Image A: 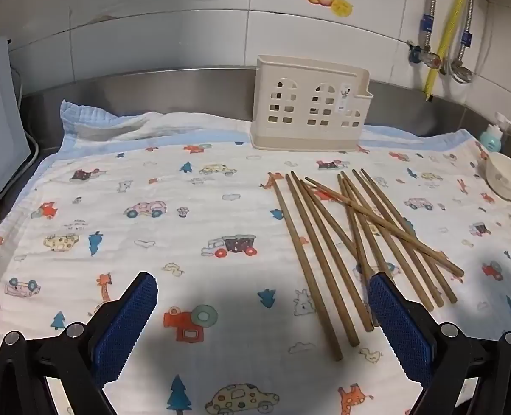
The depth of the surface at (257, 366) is seventeen centimetres.
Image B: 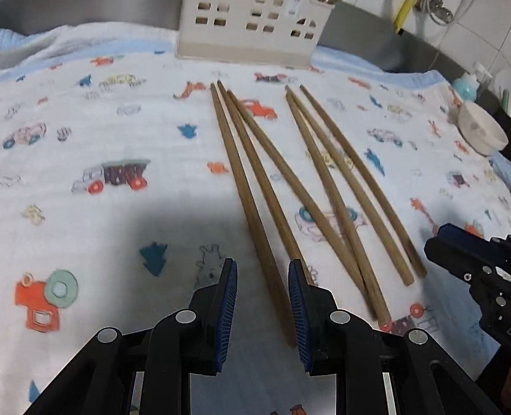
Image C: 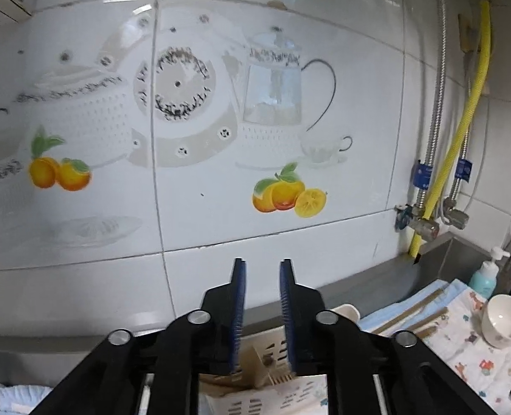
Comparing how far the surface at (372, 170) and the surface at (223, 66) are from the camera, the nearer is the surface at (223, 66).
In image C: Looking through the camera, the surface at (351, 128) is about thirty centimetres away.
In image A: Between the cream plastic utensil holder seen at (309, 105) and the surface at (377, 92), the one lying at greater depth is the surface at (377, 92).
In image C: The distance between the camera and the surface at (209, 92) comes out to twenty-two centimetres.
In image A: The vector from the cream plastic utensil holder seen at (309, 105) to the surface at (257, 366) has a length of thirty-four centimetres.
